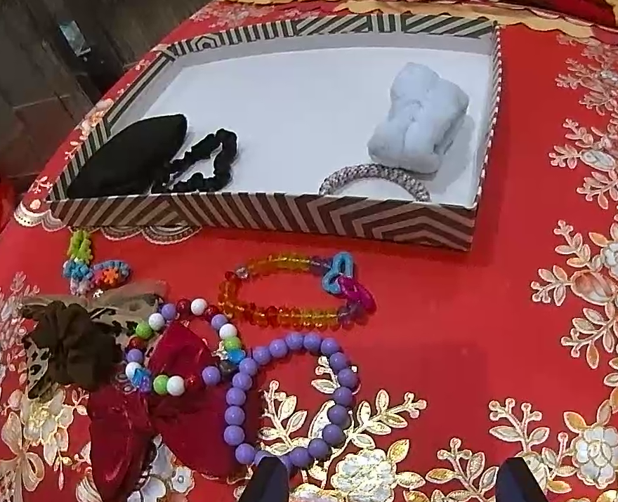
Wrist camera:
Input: Report the depth value at the pale blue scrunchie at pixel (417, 130). Reply in plain English.
Output: Its depth is about 0.235 meters.
Input: Looking at this photo, what's the depth of the dark red bow at pixel (157, 414)? Reply in plain English.
Output: That's 0.195 meters.
Input: How far back from the lens is the black scrunchie at pixel (203, 158)? Reply in plain English.
Output: Approximately 0.325 meters.
Input: Which of the two, the spot at pixel (553, 250) or the black pouch at pixel (129, 158), is further from the camera? Reply in plain English.
Output: The black pouch at pixel (129, 158) is the farther one.
Input: What distance is the striped tray at pixel (270, 214) from the camera at? Reply in plain English.
Output: The striped tray at pixel (270, 214) sits about 0.245 meters away.
Input: What's the range from the camera to the spot at pixel (577, 305)? Reply in plain English.
Output: 0.190 meters or so.
Input: Tell me whether the spot at pixel (152, 458) is closer to the camera than the spot at pixel (280, 253). Return a boolean.
Output: true
Input: Please report the distance between the lens and the spot at pixel (455, 415). Reply in plain English.
Output: Close to 0.175 meters.
